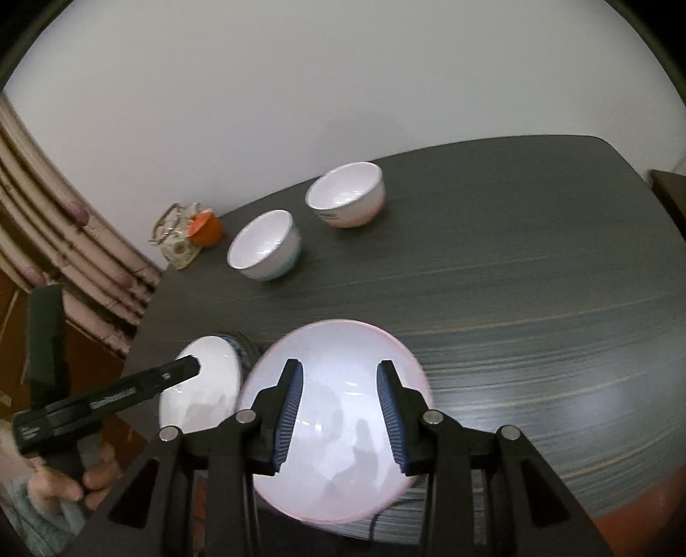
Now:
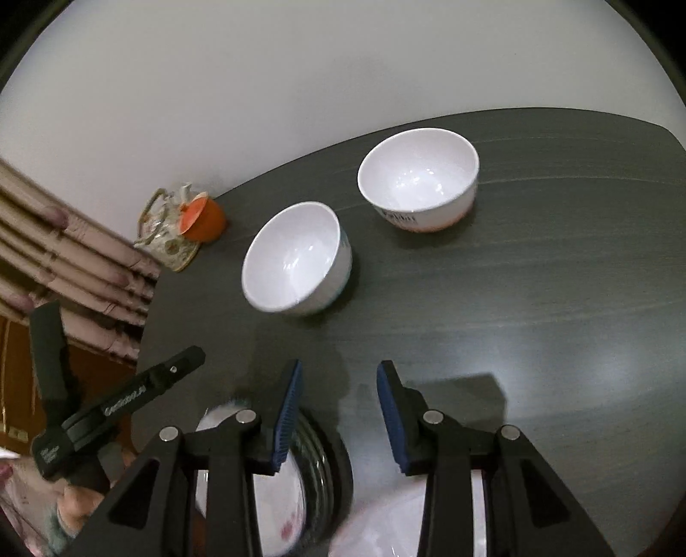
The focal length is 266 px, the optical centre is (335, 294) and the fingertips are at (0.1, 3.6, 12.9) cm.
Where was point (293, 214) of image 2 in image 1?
[265, 218]
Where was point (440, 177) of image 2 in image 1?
[357, 186]
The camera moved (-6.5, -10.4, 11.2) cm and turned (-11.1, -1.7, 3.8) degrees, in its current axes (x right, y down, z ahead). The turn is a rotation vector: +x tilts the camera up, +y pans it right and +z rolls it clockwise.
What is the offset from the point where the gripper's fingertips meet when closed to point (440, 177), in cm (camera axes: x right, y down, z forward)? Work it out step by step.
Match in image 1: (357, 186)
Lens distortion: too large to triangulate
Estimated depth ≈ 22.9 cm
Right of the camera ≈ 10.3 cm
Down from the camera ≈ -11.6 cm
From the fingertips = (right, down, depth) - fingertips = (10.3, -11.6, 22.9) - (0.1, 3.6, 12.9) = (10.2, -15.2, 10.0) cm
Between the fingers? no
